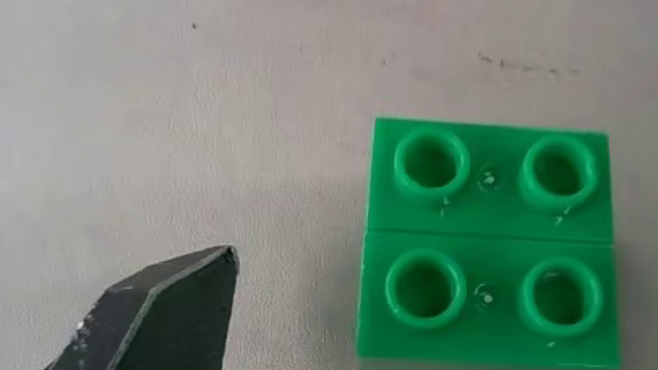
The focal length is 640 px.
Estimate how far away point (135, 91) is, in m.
0.131
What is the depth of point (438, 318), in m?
0.086
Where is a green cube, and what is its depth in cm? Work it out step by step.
Pixel: (490, 283)
Endpoints: (365, 245), (613, 260)
Size in pixels = √((613 - 365)² + (260 - 245)²) = 248 px
Physical size ≈ 3.6 cm
Depth = focal length · physical size / size in pixels = 640 · 3.6 / 248 = 9.3 cm
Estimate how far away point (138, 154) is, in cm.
12.6
